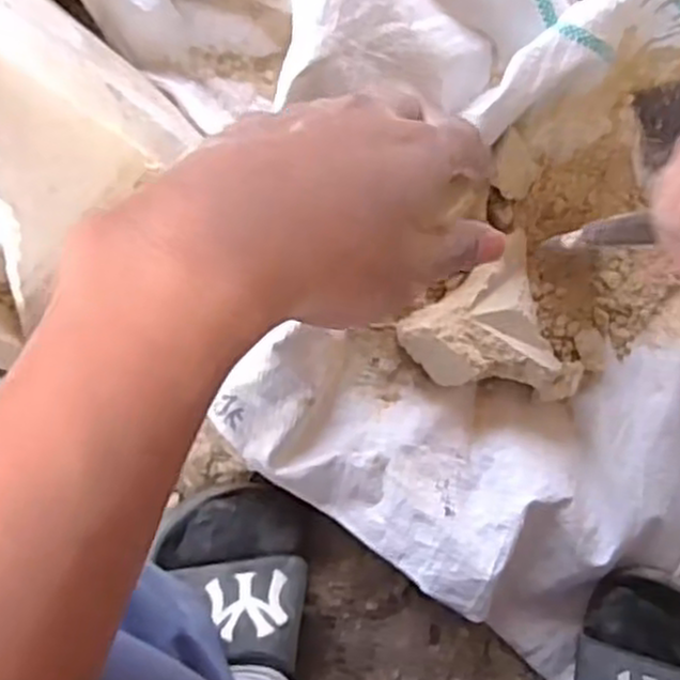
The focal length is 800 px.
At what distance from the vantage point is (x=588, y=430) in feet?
1.99

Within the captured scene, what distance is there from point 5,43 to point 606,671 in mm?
576

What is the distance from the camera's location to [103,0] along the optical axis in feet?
1.96

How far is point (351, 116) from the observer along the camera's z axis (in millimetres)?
276

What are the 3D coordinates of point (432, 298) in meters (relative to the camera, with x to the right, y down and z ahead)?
(0.075, -0.031, 0.605)

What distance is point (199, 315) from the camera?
22.1 cm

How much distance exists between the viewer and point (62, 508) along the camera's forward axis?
223 mm

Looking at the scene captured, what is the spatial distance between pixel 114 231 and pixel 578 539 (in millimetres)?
462

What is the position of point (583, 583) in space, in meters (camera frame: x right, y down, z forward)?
(0.197, 0.194, 0.618)

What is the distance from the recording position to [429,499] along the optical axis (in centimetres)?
57.5

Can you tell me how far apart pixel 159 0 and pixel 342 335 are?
272 millimetres

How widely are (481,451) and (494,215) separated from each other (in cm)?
18.1

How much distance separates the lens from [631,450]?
597 millimetres

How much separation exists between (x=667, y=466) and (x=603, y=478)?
5.3cm

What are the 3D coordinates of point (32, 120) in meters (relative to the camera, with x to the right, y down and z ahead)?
(-0.177, -0.134, 0.532)

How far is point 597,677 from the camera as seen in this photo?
0.59m

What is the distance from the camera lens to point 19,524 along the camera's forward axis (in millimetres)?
224
